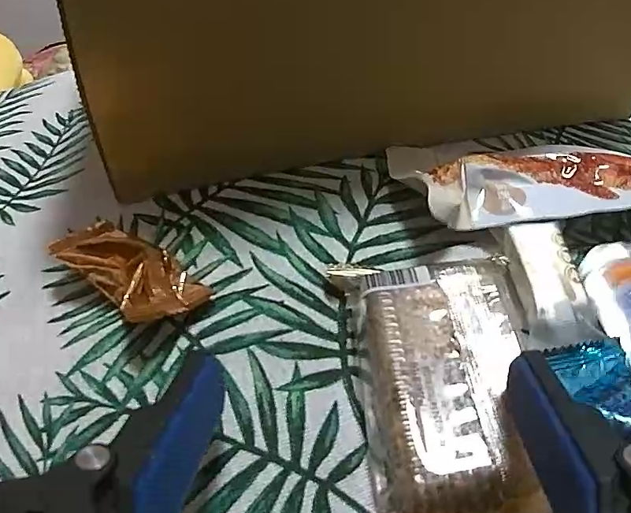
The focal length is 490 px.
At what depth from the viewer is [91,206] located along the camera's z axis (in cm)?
21.3

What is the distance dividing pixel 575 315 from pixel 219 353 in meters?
0.12

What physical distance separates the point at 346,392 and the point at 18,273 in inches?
5.87

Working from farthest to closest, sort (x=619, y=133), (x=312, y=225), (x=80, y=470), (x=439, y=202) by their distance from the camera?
(x=619, y=133), (x=312, y=225), (x=439, y=202), (x=80, y=470)

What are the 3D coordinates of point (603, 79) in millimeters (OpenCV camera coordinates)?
(164, -101, 230)

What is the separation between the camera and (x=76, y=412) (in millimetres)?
142

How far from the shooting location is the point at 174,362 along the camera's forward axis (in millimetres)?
156

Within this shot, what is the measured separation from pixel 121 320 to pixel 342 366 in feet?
0.27

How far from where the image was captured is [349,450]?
13.3 centimetres

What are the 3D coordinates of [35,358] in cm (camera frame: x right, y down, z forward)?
(-10.4, 3.9, 15.6)

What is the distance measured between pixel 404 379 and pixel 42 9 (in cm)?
208.1

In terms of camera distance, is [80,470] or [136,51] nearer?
[80,470]

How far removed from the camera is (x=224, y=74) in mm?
180

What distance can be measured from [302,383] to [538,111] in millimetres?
194

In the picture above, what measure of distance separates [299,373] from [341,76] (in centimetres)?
12.2

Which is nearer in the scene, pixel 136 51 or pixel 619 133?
pixel 136 51

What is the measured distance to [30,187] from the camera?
0.23 m

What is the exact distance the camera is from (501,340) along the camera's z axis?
132 mm

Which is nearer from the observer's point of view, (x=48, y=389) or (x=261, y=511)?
(x=261, y=511)

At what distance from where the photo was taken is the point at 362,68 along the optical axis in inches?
7.63

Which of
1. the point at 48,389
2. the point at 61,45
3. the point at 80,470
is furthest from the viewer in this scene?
the point at 61,45

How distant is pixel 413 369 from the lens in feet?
0.42

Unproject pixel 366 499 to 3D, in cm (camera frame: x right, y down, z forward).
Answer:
(1.3, 6.8, 12.2)
